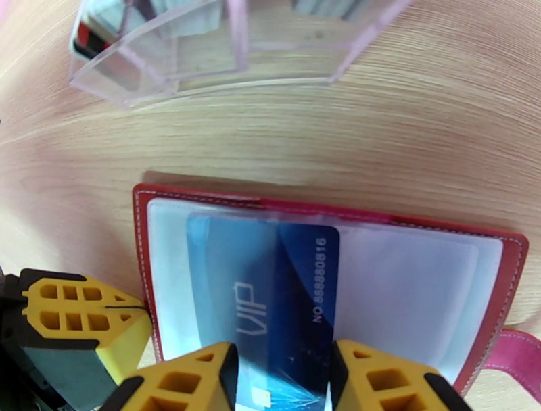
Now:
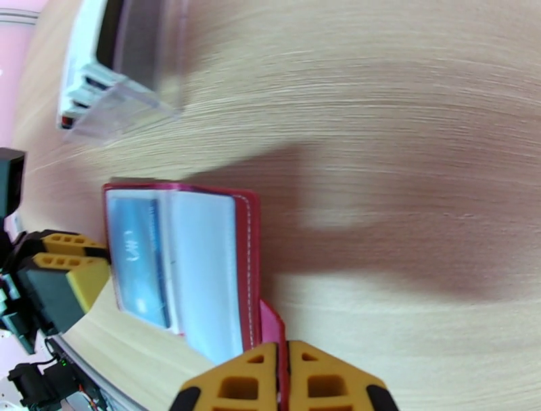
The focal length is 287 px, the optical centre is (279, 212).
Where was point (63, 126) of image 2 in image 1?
[81, 48]
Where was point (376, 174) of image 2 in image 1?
out of view
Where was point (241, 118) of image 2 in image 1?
[456, 116]
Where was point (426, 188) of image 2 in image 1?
out of view
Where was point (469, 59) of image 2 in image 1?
out of view
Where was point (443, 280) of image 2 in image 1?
out of view
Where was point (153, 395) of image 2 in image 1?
out of view
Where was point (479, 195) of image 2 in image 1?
out of view
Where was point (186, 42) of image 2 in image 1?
out of view
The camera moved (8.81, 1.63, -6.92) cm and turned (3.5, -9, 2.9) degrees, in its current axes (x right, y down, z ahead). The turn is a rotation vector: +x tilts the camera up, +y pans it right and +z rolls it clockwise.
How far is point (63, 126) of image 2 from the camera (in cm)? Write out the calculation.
Match in image 1: (81, 48)
Lens distortion: too large to triangulate
Estimated depth ~ 12.8 cm
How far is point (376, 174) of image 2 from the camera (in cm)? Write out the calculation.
Match in image 1: out of view, so can't triangulate
Estimated depth ~ 11.6 cm
